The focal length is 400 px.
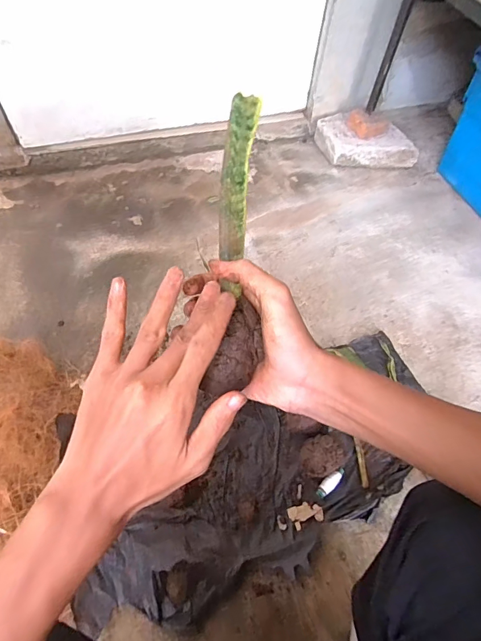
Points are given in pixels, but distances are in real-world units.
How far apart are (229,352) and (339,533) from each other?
495 millimetres

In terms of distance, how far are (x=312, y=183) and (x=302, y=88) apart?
0.311 m

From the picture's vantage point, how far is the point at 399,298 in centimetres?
89.5

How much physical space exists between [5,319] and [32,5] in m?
0.687

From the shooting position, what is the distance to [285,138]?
118.7cm

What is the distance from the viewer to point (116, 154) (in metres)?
1.127

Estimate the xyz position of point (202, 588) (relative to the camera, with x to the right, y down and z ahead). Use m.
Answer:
(-0.055, 0.383, 0.575)

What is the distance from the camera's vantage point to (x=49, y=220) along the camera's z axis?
0.980 m

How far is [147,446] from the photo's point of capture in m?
0.244

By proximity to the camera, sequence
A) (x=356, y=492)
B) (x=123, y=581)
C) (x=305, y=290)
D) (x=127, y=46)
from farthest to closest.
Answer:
(x=127, y=46) → (x=305, y=290) → (x=356, y=492) → (x=123, y=581)

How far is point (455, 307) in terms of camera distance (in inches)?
34.53

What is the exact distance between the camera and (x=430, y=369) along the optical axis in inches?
31.34

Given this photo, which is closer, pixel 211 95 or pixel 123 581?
pixel 123 581

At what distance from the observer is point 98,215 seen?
100.6 centimetres

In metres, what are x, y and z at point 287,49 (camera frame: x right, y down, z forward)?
(0.131, -0.748, 1.108)

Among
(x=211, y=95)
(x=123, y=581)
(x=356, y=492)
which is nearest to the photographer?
(x=123, y=581)

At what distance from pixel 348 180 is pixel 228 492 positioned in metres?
0.880

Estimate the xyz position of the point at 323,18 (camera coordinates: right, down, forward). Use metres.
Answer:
(0.212, -0.776, 1.032)

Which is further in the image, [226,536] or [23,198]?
[23,198]

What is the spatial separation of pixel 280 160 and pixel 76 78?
555mm

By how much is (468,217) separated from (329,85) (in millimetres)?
536

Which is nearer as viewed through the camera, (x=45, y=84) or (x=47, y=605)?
(x=47, y=605)

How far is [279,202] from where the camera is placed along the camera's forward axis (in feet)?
3.507
